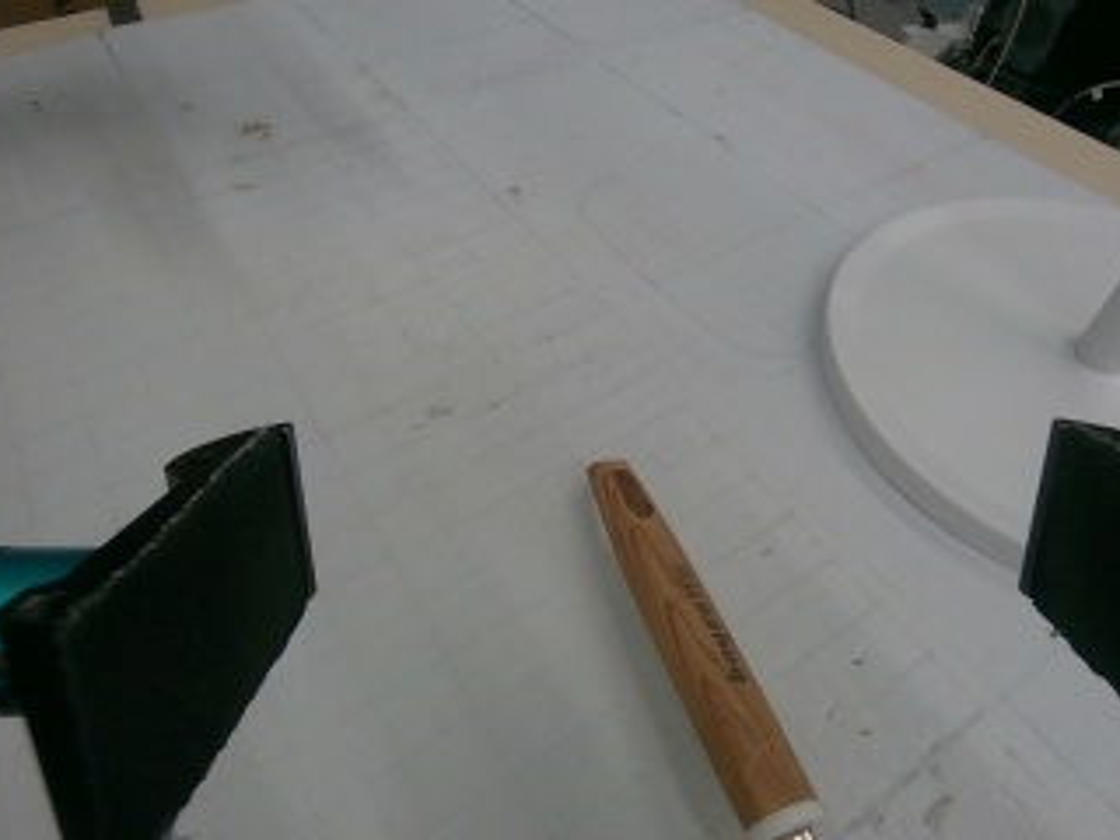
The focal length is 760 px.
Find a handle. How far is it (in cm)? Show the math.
Location: (701, 645)
Endpoints: (666, 669), (729, 638)
Span in the image = √((729 - 666)² + (669 - 638)²) = 70 px
Physical span ≈ 1.9 cm
Distance = focal length × physical span / span in the image = 760 × 1.9 / 70 = 20.6 cm
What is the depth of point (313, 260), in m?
0.337
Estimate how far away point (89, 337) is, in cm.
30.4
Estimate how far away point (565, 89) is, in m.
0.443
